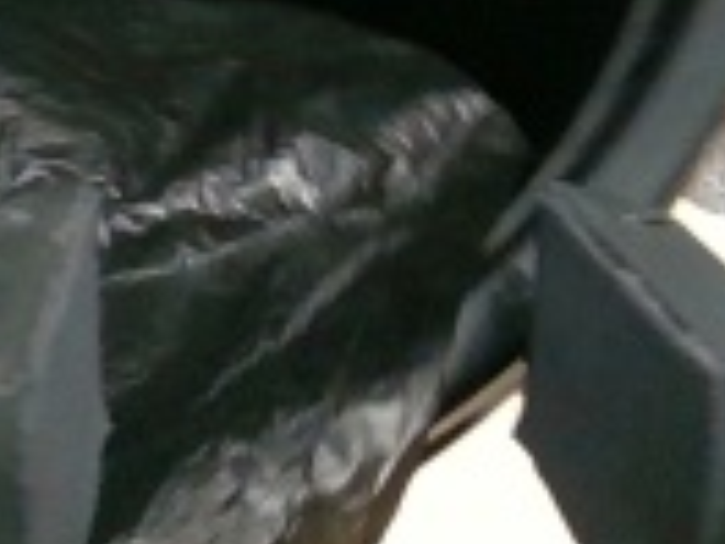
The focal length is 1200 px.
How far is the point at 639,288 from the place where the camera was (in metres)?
0.087

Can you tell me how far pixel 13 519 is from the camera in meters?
0.073

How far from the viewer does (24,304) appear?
81mm

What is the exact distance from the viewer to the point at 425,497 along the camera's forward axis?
0.384 m
